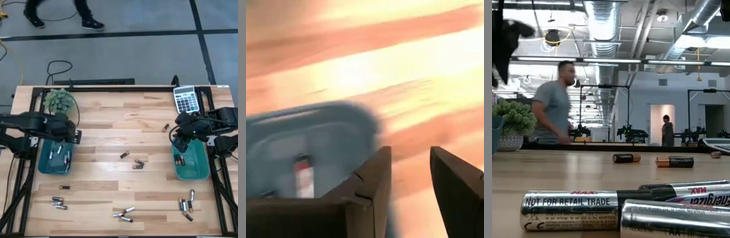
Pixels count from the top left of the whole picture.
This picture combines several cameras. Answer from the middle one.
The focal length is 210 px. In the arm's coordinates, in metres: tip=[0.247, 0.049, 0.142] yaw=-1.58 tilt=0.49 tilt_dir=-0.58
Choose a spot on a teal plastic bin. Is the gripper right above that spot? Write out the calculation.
Teal plastic bin: pixel (275, 143)
Going straight down, the gripper lands at: (365, 144)
Gap right in the image ≈ -0.094 m
Gap up in the image ≈ 0.003 m
Image right, in the arm's axes = (cos(yaw), sin(yaw)) = (cos(-1.58), sin(-1.58)) = (-0.009, -1.000)
Image up, in the arm's axes = (-sin(yaw), cos(yaw)) = (1.000, -0.009)
Move = gap right × image right + gap up × image up = -0.094 × (-0.009, -1.000) + 0.003 × (1.000, -0.009) = (0.004, 0.094) m
New position = tip + move = (0.247, 0.049) + (0.004, 0.094) = (0.251, 0.143) m
Distance to move = √(0.004² + 0.094²) = 0.094 m
Lined up (within 0.02 m)? 0.094 ≥ 0.02, so no
